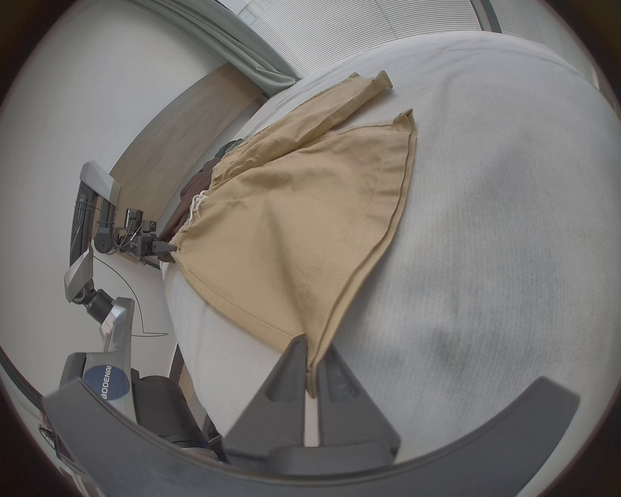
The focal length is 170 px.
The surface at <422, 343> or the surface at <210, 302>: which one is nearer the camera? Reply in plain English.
It looks like the surface at <422, 343> is nearer.
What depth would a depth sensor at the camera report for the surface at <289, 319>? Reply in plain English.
11.2 centimetres.
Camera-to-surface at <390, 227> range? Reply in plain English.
Roughly 9.4 centimetres.
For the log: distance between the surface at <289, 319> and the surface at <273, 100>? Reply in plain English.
Around 127.1 centimetres.
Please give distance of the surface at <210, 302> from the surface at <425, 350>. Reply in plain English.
Estimated: 20.6 centimetres.
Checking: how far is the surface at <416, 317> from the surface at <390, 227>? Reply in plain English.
It comes to 5.3 centimetres.
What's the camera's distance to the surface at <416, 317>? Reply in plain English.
7.0 centimetres, roughly.
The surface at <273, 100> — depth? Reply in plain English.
Around 85.1 centimetres.
